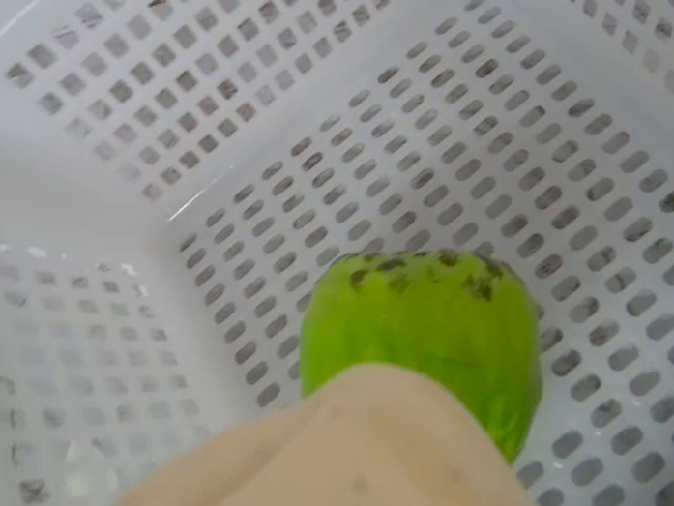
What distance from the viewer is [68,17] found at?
22.2 cm

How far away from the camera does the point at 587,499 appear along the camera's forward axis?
0.676ft

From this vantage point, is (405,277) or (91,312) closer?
(405,277)

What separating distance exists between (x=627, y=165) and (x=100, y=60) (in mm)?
197

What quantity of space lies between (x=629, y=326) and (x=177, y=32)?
18.8 centimetres

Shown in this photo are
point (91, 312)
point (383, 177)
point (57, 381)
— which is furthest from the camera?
point (383, 177)

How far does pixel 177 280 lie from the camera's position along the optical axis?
0.28 metres

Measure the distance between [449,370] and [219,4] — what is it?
0.16 metres

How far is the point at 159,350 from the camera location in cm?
24.5

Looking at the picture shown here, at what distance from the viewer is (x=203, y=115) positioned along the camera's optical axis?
26.6cm

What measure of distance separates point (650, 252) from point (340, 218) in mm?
116

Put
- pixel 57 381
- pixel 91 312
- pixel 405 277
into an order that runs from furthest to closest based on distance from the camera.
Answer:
pixel 91 312
pixel 57 381
pixel 405 277

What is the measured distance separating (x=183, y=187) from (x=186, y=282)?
3.8 cm

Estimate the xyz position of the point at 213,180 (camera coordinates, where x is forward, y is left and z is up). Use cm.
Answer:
(28.4, 5.3, 3.0)

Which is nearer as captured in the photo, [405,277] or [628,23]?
[405,277]

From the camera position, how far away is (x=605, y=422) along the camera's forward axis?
212 mm

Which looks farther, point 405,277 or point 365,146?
point 365,146

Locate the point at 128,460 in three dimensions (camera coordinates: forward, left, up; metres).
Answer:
(0.200, 0.062, -0.057)

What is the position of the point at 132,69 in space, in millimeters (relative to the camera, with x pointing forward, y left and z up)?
(244, 76, 65)

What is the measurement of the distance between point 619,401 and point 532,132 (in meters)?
0.10

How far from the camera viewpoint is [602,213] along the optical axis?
0.23 meters

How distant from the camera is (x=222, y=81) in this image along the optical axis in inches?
10.38

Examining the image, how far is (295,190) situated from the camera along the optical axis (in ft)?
0.89
